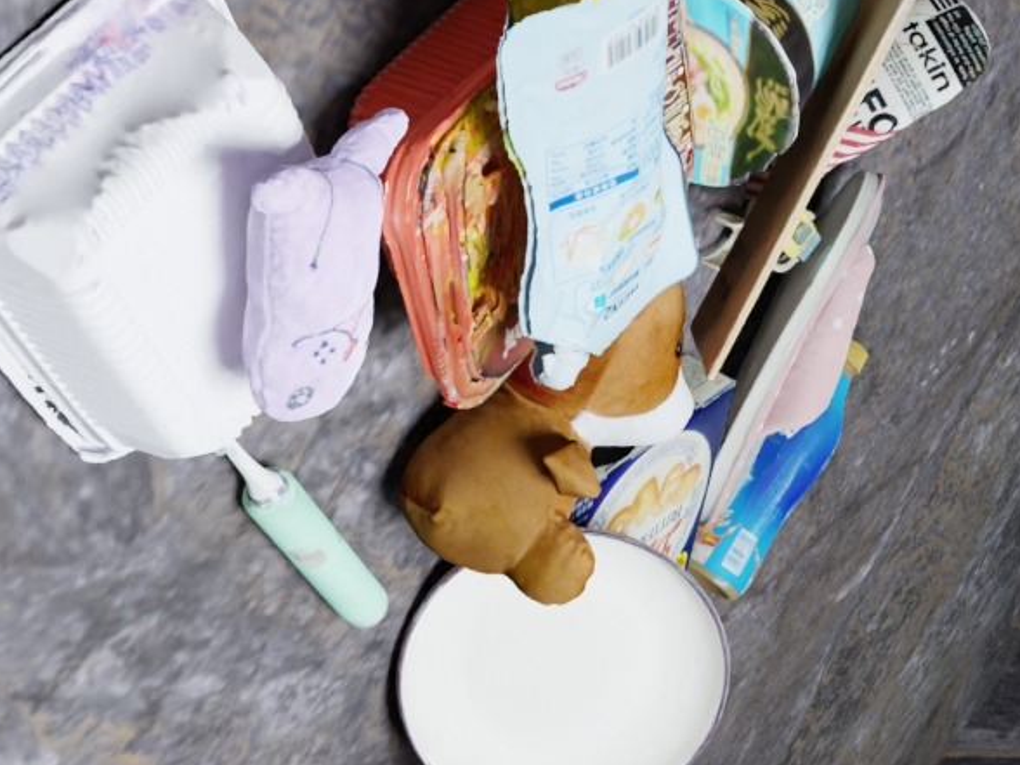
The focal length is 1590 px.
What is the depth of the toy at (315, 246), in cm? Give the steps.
Edges: (351, 128), (298, 421)
Physical size parallel to the image plane ≈ 10.1 cm
Size in the image = √((351 − 298)² + (421 − 128)²) = 298 px
Distance = focal length × physical size / size in the image = 1590 × 10.1 / 298 = 53.9 cm
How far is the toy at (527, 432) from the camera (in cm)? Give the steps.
Edges: (674, 285), (497, 574)
Physical size parallel to the image plane ≈ 17.2 cm
Size in the image = √((674 − 497)² + (574 − 285)²) = 339 px
Distance = focal length × physical size / size in the image = 1590 × 17.2 / 339 = 80.7 cm
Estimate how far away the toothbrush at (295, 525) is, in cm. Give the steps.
Edges: (227, 447), (381, 621)
Physical size parallel to the image plane ≈ 10.6 cm
Size in the image = √((381 − 227)² + (621 − 447)²) = 232 px
Distance = focal length × physical size / size in the image = 1590 × 10.6 / 232 = 72.6 cm
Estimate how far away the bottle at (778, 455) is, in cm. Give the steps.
Edges: (860, 344), (706, 586)
Physical size parallel to the image plane ≈ 21.8 cm
Size in the image = √((860 − 706)² + (586 − 344)²) = 287 px
Distance = focal length × physical size / size in the image = 1590 × 21.8 / 287 = 120.8 cm
